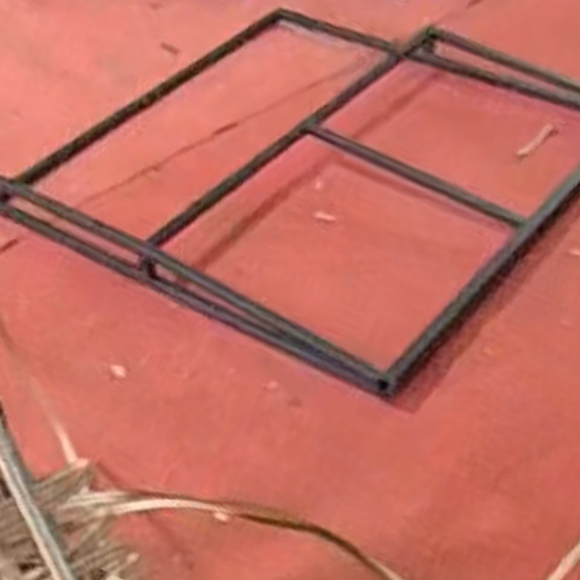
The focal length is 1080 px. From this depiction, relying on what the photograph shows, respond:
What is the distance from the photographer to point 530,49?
5.399ft

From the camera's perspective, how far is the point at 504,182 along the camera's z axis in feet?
4.629

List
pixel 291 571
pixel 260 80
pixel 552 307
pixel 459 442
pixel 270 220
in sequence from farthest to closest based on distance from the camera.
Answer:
pixel 260 80 > pixel 270 220 > pixel 552 307 > pixel 459 442 > pixel 291 571

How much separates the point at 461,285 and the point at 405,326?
0.089 metres

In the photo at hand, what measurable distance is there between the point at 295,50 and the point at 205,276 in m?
0.567

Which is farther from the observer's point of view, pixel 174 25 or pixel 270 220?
pixel 174 25

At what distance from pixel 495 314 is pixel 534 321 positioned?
43mm

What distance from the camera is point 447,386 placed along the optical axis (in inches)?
43.52

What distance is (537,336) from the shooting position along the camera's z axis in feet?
3.780

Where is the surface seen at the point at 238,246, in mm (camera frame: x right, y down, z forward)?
(-61, -51, 1288)

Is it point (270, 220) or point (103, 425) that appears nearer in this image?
point (103, 425)

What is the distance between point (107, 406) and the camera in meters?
1.122

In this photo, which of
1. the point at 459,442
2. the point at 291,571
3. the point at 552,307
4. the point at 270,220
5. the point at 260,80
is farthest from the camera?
the point at 260,80

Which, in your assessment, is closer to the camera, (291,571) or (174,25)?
(291,571)

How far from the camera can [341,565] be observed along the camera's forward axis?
944 millimetres

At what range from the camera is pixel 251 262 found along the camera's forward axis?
126.9 centimetres

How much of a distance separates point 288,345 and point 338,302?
8.5 cm

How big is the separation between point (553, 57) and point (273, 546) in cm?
96.7

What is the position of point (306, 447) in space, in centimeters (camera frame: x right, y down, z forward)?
(1.6, 15.7, 106.6)

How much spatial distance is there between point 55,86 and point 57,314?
0.558m

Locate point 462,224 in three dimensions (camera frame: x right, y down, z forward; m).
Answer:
(0.211, -0.079, 1.322)

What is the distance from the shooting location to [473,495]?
1.002m

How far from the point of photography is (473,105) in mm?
1548
